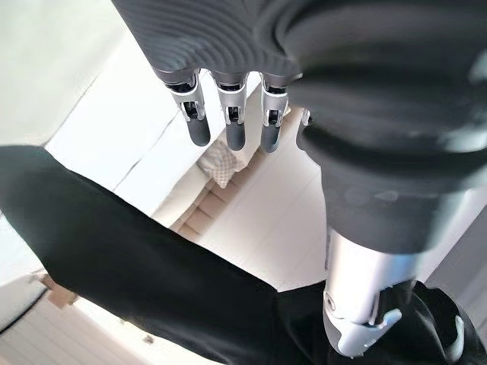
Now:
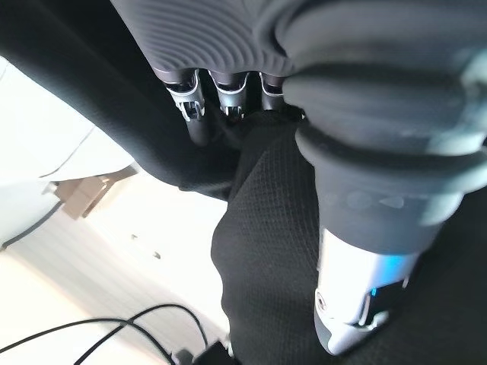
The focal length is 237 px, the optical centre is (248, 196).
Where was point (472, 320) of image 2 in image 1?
out of view
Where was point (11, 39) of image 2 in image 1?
[105, 234]
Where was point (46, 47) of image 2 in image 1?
[124, 233]
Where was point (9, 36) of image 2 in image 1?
[104, 232]
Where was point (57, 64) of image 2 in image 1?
[129, 240]
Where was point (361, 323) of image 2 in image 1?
moved
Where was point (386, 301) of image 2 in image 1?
on the gripper
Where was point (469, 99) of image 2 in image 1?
on the gripper
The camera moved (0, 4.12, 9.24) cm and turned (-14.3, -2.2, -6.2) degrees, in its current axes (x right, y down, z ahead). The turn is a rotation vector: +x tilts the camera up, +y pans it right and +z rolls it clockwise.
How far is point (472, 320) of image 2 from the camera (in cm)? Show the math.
Same point in image 1: out of view, so can't triangulate
Depth by eye ≈ 7.3 cm
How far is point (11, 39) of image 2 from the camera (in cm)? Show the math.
Same point in image 1: (105, 234)
Lens distortion: too large to triangulate
Depth by eye ≈ 10.6 cm
